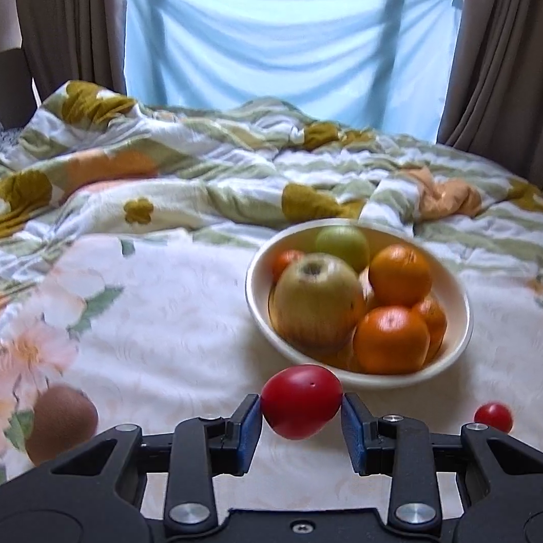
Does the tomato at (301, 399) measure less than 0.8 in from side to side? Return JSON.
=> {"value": false}
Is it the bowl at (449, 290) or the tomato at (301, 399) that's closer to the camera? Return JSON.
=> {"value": "tomato"}
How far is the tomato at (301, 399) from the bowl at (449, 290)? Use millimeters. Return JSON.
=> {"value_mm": 247}
